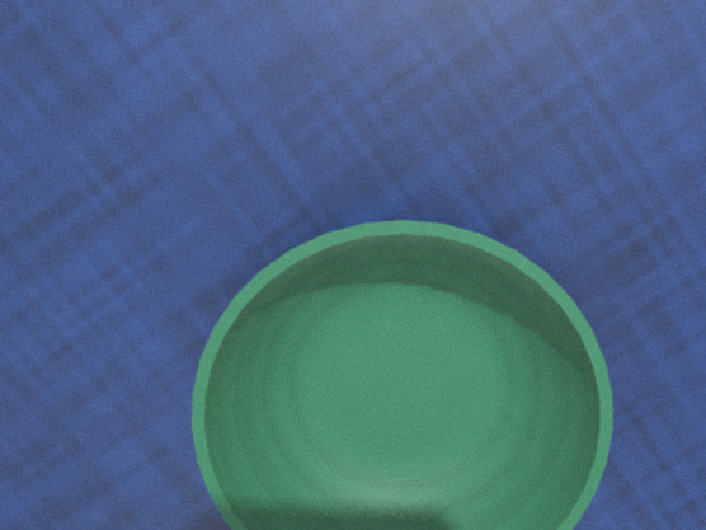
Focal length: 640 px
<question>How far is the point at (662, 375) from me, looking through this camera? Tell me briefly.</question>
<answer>The point at (662, 375) sits 177 millimeters from the camera.</answer>
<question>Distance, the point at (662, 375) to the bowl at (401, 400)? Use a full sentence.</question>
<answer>The bowl at (401, 400) lies at a distance from the point at (662, 375) of about 75 millimeters.</answer>
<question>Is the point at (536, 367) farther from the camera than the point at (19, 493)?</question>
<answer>no</answer>
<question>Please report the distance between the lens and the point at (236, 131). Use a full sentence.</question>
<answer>In camera coordinates, the point at (236, 131) has a depth of 170 millimeters.</answer>
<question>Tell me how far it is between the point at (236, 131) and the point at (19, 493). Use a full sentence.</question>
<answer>The distance from the point at (236, 131) to the point at (19, 493) is 128 millimeters.</answer>
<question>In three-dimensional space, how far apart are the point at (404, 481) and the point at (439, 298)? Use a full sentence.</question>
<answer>Taking depth into account, the point at (404, 481) and the point at (439, 298) are 55 millimeters apart.</answer>
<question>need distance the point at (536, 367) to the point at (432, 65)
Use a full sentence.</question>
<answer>The distance separating the point at (536, 367) and the point at (432, 65) is roughly 84 millimeters.</answer>
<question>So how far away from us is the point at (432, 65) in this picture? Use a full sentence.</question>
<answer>As far as I can tell, the point at (432, 65) is 163 millimeters from the camera.</answer>
